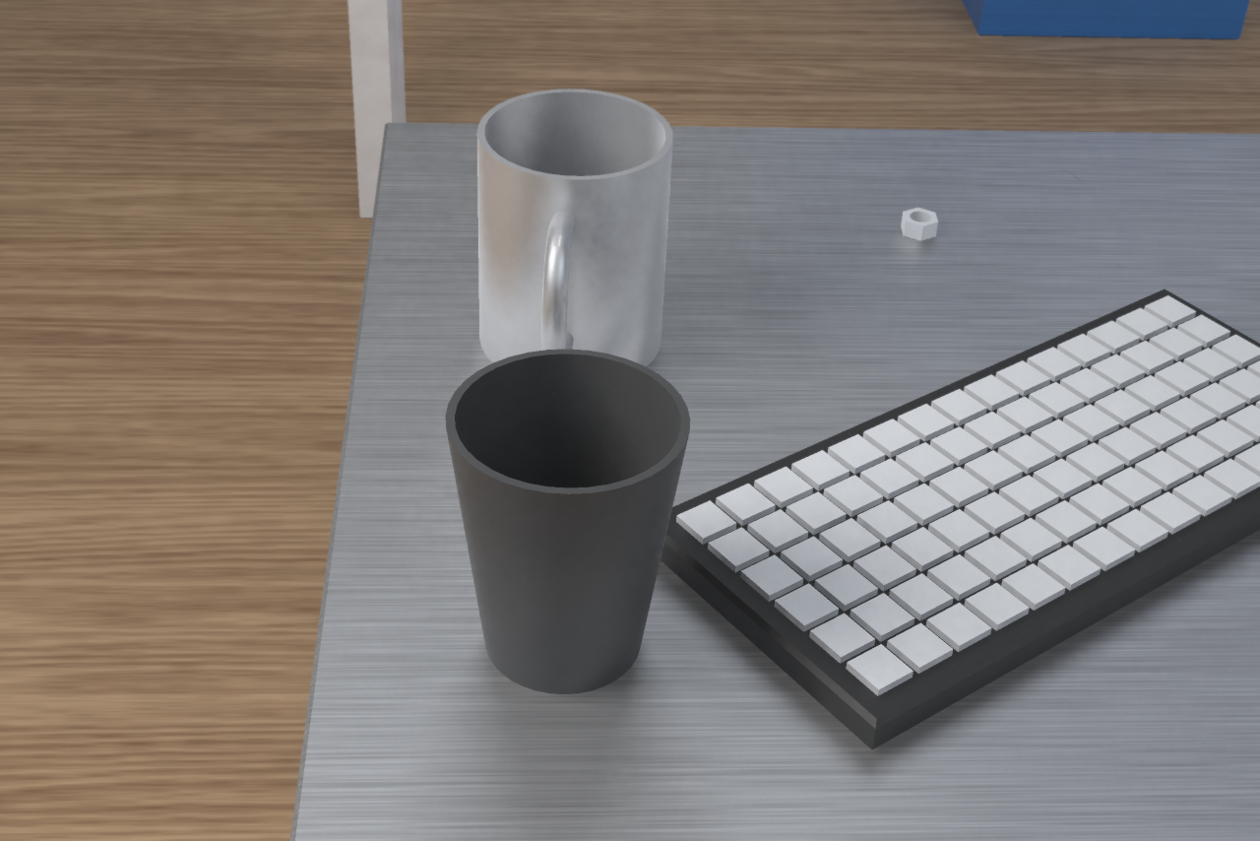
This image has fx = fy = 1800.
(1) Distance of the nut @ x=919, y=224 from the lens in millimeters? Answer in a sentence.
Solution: Judging by eye, the nut @ x=919, y=224 is 876 mm from the camera.
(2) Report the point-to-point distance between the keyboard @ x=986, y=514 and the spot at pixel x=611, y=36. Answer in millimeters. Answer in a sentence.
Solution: From the keyboard @ x=986, y=514 to the spot at pixel x=611, y=36 it is 2001 mm.
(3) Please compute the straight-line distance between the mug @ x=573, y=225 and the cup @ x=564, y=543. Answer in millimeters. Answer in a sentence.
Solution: Between the mug @ x=573, y=225 and the cup @ x=564, y=543, the distance is 183 mm.
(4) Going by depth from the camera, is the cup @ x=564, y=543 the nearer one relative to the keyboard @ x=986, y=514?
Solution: yes
